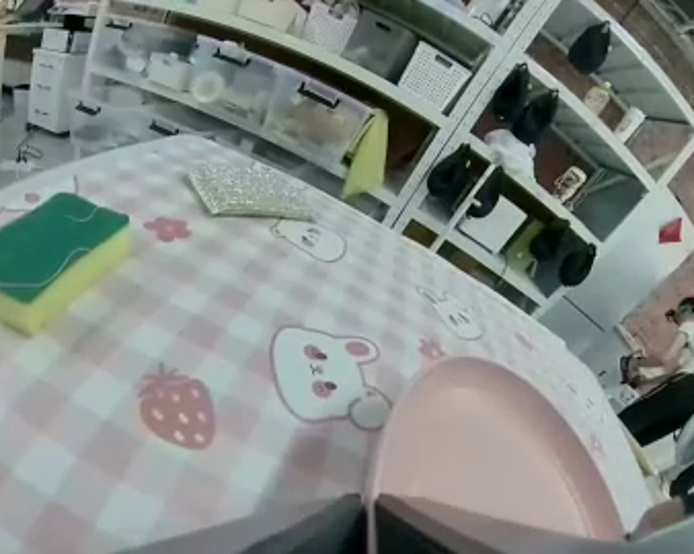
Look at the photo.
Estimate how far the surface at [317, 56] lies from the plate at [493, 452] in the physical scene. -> That's roughly 154.8 centimeters.
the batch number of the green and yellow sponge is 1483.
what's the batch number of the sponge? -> the sponge's batch number is 1483.
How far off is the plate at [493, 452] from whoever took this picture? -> The plate at [493, 452] sits about 17.0 centimeters away.
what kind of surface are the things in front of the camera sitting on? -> they're on a table with a pink and white checked cover printed with cartoon animals and strawberries.
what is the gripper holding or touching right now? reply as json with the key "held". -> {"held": "pink plate"}
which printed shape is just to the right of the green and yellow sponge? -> a pink flower is printed just to the right of the sponge.
